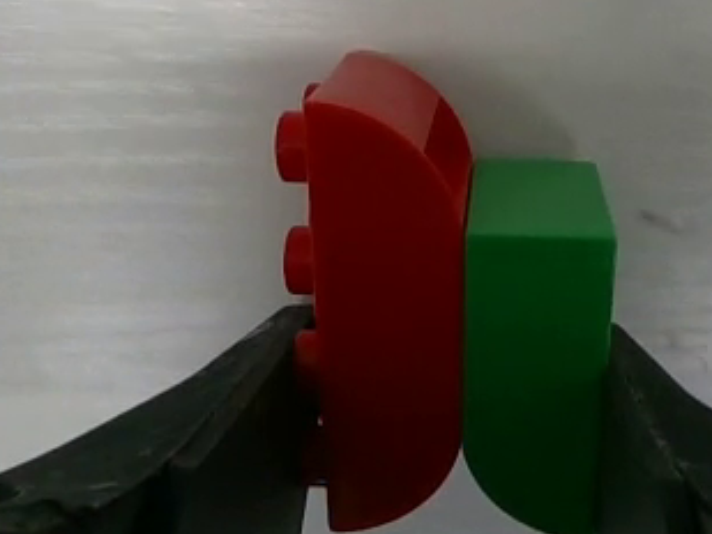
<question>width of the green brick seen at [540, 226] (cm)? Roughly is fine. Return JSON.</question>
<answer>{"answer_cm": 2}</answer>
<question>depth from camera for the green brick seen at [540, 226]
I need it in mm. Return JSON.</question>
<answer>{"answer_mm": 118}</answer>
